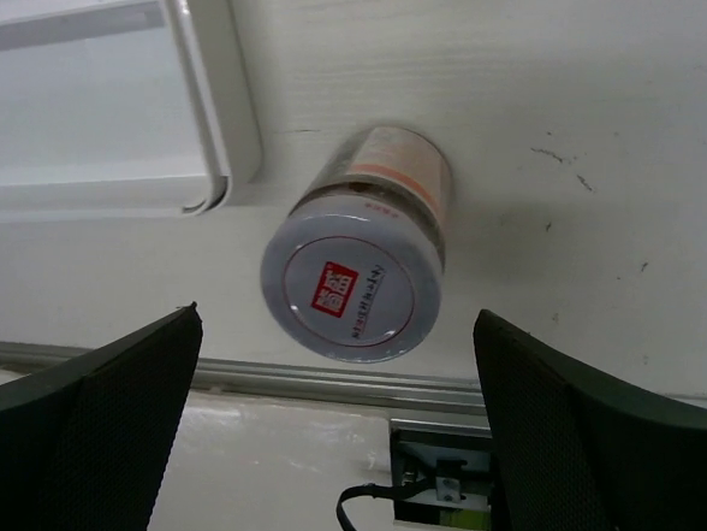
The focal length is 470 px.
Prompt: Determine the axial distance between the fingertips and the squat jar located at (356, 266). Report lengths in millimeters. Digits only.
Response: 13

